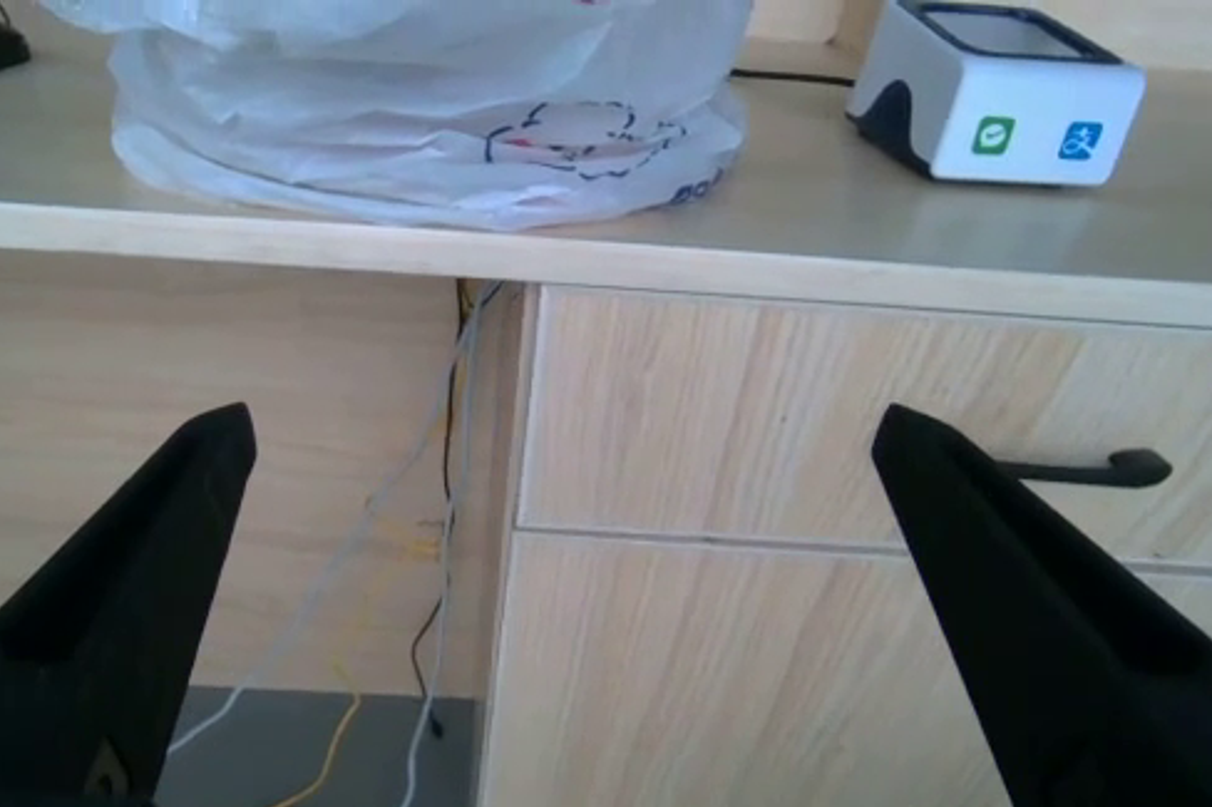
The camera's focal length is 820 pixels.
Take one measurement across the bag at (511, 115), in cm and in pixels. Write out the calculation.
Actual span ≈ 26.0 cm
Edge pixels: (113, 115), (743, 115)
Span in the image = 743 - 113 = 630 px
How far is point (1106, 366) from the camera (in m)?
0.348
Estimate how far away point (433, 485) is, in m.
0.989
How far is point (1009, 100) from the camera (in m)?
0.383
